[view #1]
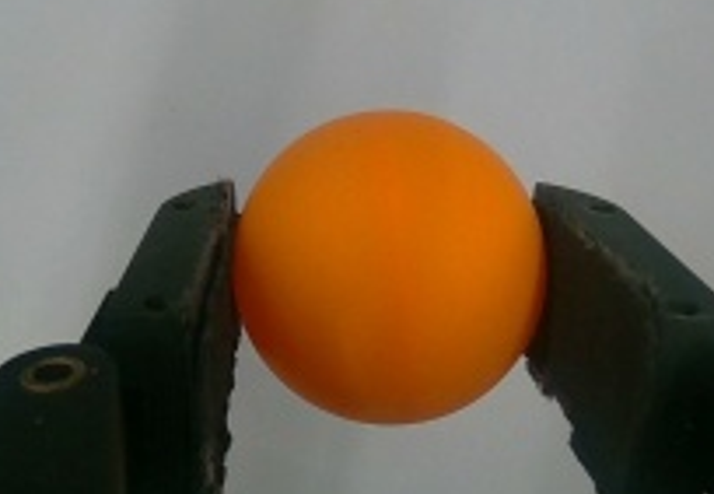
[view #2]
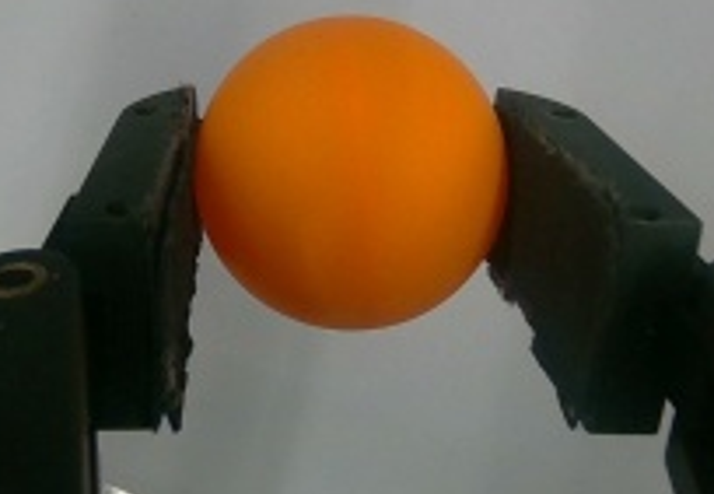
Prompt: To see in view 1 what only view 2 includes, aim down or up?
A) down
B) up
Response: A)

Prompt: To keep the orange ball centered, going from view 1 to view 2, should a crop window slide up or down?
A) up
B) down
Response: A)

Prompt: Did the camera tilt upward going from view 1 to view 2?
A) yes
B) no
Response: B)

